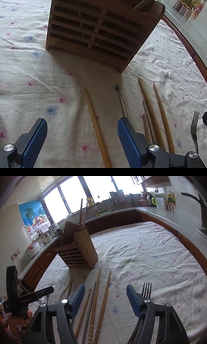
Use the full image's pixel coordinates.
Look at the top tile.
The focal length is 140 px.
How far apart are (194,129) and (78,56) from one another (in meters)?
0.276

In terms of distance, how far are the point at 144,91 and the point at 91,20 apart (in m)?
0.147

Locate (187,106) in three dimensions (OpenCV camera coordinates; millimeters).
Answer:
(196, 52, 285)

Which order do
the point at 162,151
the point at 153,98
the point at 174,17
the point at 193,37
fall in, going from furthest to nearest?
the point at 174,17, the point at 193,37, the point at 153,98, the point at 162,151

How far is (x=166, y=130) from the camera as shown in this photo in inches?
8.49

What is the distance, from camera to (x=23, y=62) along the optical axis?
0.592ft

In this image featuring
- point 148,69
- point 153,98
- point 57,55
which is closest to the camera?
point 57,55

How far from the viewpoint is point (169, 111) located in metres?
0.249

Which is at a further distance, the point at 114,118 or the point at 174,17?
the point at 174,17

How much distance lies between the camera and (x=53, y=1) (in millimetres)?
155

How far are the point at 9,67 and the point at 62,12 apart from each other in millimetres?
106

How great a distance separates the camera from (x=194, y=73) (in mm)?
407

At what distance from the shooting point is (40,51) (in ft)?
0.677

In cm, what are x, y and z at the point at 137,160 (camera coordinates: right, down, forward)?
(2.1, 4.5, 7.4)

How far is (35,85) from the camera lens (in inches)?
6.65

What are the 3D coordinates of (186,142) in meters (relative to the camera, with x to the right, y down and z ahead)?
(0.162, 0.108, 0.221)

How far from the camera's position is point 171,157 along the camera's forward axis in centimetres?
7.5

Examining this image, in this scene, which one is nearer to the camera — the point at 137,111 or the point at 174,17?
the point at 137,111

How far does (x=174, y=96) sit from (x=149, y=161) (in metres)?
0.247

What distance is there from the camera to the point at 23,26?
0.740 feet

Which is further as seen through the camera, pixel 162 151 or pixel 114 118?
pixel 114 118

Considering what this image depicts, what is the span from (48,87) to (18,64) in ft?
0.193

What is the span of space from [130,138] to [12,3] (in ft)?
1.250
